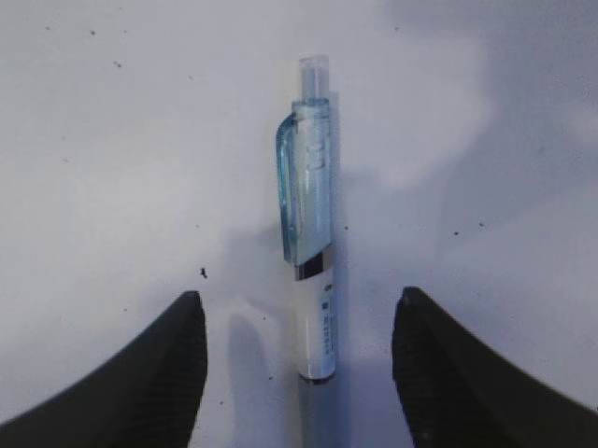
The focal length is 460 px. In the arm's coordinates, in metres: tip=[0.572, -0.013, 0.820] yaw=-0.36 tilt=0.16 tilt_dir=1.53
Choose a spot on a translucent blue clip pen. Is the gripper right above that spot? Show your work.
Translucent blue clip pen: pixel (304, 134)
Going straight down, the gripper lands at: (298, 274)
Gap right in the image ≈ 0.002 m
Gap up in the image ≈ 0.041 m
Image right, in the arm's axes = (cos(yaw), sin(yaw)) = (cos(-0.36), sin(-0.36)) = (0.936, -0.352)
Image up, in the arm's axes = (-sin(yaw), cos(yaw)) = (0.352, 0.936)
Move = gap right × image right + gap up × image up = 0.002 × (0.936, -0.352) + 0.041 × (0.352, 0.936) = (0.016, 0.038) m
Goal = tip + move = (0.572, -0.013) + (0.016, 0.038) = (0.588, 0.025) m
Distance to move = √(0.016² + 0.038²) = 0.041 m
Lined up (within 0.02 m)? 0.041 ≥ 0.02, so no
